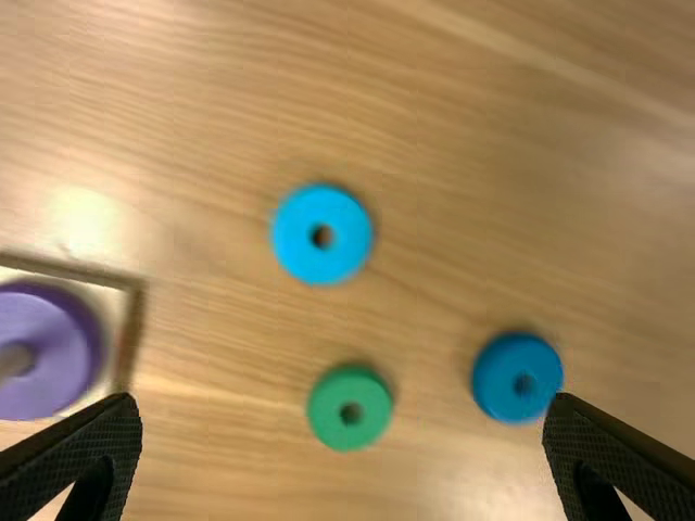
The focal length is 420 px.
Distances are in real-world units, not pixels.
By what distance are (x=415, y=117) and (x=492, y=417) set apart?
21.6 cm

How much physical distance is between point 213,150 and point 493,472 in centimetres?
31.3

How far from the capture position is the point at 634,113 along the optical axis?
0.964ft

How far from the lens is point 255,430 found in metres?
0.289

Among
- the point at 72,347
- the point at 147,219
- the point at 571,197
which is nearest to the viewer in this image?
the point at 72,347

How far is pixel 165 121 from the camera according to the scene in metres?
0.248

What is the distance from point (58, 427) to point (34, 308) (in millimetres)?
181

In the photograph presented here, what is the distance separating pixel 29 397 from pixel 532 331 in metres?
0.321

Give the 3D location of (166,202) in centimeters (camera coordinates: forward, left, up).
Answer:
(25.6, 10.6, 3.7)

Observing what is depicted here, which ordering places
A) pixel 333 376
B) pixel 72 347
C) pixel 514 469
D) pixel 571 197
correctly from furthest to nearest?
pixel 514 469 > pixel 571 197 > pixel 333 376 > pixel 72 347

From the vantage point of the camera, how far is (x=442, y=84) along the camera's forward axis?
270 millimetres

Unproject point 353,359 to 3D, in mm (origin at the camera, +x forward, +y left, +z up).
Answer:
(292, -9, -68)

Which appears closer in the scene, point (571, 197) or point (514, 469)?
point (571, 197)

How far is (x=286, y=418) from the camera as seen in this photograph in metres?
0.291

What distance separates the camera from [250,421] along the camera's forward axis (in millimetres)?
288

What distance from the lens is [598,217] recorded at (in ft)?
0.996

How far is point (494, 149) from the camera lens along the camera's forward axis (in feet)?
0.927

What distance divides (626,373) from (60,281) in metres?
0.403

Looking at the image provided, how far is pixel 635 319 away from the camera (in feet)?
1.062

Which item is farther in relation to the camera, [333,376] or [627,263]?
[627,263]

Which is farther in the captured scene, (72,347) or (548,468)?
(548,468)

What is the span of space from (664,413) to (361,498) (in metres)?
0.259

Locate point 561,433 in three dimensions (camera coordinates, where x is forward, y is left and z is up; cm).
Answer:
(8.7, -4.6, -3.6)
